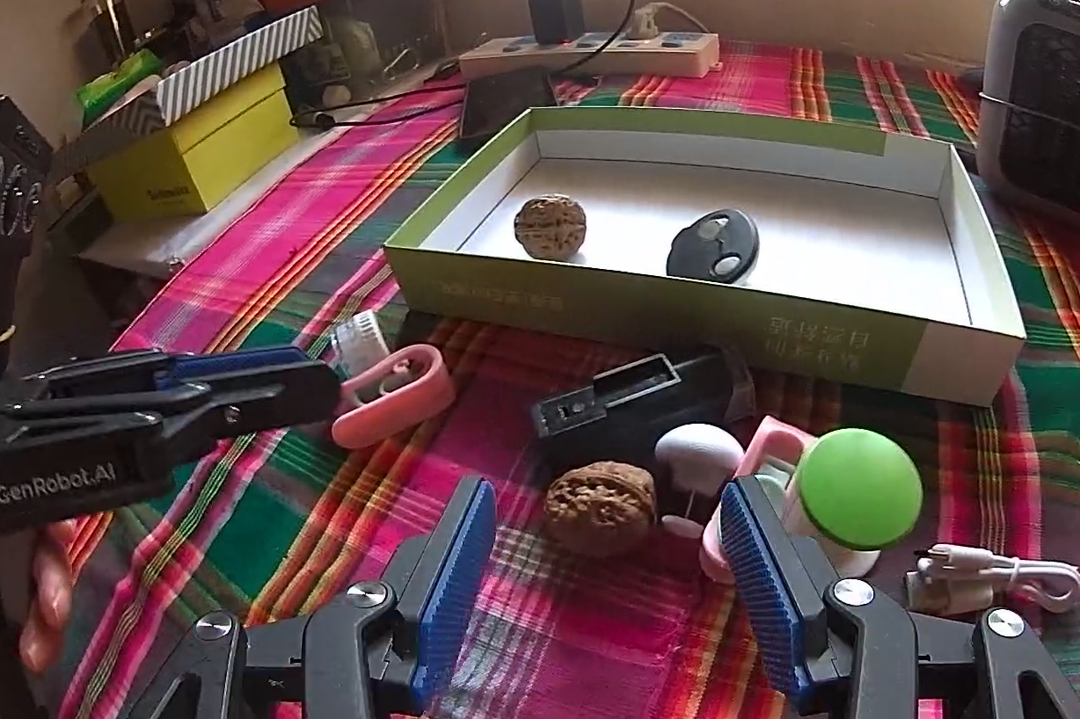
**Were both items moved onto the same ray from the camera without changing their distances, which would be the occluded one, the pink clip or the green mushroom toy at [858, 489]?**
The pink clip.

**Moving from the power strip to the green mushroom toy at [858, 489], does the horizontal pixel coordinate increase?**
Yes.

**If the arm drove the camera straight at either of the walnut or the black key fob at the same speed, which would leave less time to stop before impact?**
The walnut.

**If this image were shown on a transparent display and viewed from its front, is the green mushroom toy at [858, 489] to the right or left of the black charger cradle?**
Right.

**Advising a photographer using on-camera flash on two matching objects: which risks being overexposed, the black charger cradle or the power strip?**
The black charger cradle.

